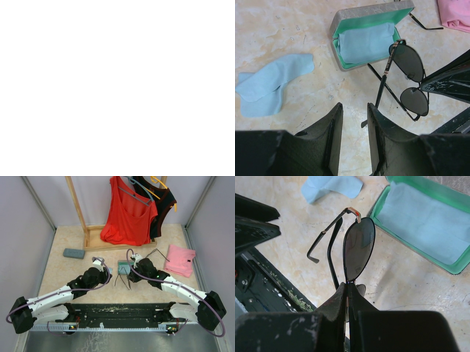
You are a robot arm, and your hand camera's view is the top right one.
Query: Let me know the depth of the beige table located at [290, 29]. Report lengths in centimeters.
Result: ~26.5 centimetres.
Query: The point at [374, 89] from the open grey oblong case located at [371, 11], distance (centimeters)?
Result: ~14.8 centimetres.
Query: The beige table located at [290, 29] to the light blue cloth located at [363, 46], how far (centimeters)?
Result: ~14.6 centimetres.
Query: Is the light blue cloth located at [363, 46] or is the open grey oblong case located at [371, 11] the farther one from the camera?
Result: The light blue cloth.
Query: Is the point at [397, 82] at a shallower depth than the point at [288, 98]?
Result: Nope.
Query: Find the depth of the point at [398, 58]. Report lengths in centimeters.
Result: ~19.2 centimetres.
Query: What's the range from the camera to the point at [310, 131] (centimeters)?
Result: ~7.8 centimetres.
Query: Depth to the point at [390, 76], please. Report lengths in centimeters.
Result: ~32.2 centimetres.
